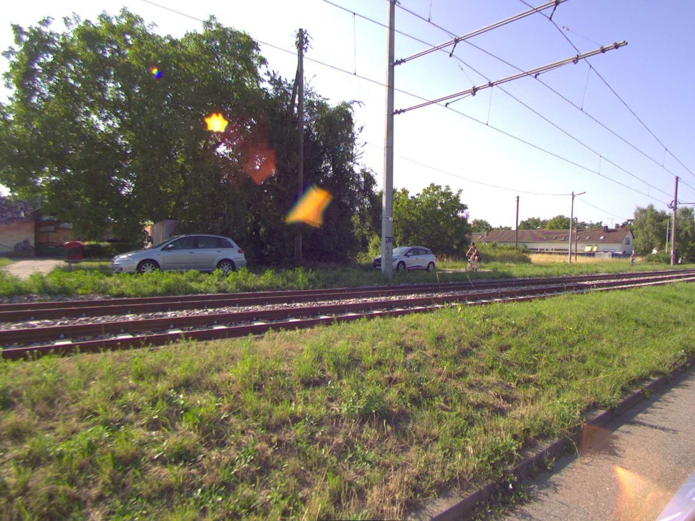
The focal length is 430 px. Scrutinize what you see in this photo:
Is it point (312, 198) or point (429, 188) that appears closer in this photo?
point (312, 198)

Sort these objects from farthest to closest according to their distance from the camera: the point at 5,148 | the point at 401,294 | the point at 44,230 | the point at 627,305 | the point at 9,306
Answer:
the point at 44,230, the point at 5,148, the point at 401,294, the point at 627,305, the point at 9,306

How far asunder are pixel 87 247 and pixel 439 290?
29581 mm

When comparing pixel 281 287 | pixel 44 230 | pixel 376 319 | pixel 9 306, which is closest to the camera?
pixel 376 319

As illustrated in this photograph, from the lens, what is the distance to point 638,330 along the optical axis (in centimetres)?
701

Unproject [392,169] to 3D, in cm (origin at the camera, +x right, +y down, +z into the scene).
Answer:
(161, -310, 1521)

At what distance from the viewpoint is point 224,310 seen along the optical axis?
770cm

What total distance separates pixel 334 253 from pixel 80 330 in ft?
59.4

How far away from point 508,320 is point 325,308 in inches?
134

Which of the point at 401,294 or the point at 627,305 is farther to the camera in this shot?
the point at 401,294

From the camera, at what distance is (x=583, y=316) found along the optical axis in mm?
7094

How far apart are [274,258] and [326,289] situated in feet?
33.7

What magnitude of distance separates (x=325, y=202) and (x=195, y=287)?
12855 mm

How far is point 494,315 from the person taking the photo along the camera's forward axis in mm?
5958

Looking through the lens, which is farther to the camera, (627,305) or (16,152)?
(16,152)

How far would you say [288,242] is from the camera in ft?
70.2

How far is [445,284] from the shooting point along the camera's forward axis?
15217mm

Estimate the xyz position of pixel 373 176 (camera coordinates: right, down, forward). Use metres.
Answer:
(1.50, -4.63, 24.74)

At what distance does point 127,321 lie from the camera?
6647 mm

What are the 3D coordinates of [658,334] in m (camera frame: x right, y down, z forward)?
(5.26, 1.20, 7.10)

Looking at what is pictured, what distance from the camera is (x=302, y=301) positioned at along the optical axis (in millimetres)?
9520

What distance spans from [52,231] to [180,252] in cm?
3100

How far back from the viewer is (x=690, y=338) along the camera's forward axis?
7081 mm
